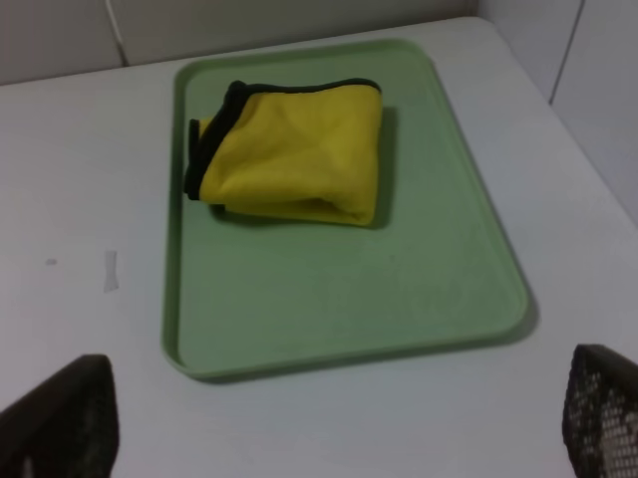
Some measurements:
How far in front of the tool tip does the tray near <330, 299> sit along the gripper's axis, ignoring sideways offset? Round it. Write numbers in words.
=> Twelve inches.
